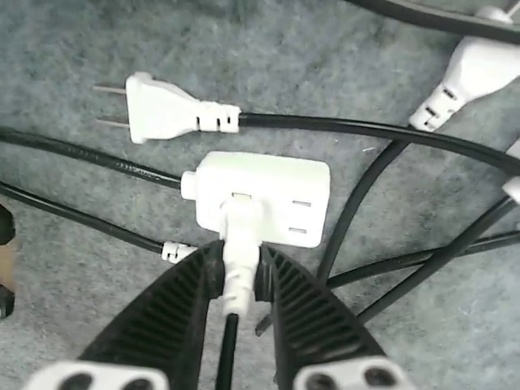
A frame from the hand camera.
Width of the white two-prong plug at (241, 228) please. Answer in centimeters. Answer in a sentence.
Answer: For the white two-prong plug at (241, 228), the width is 1.2 centimeters.
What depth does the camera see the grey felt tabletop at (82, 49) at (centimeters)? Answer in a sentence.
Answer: The distance between the lens and the grey felt tabletop at (82, 49) is 13.4 centimeters.
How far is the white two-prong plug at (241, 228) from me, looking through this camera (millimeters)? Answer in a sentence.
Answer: Looking through the camera, the white two-prong plug at (241, 228) is about 129 millimeters away.
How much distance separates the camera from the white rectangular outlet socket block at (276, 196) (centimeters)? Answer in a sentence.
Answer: In this image, the depth of the white rectangular outlet socket block at (276, 196) is roughly 14.0 centimeters.
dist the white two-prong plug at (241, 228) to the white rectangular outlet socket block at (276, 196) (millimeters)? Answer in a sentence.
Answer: The white rectangular outlet socket block at (276, 196) lies at a distance from the white two-prong plug at (241, 228) of about 20 millimeters.
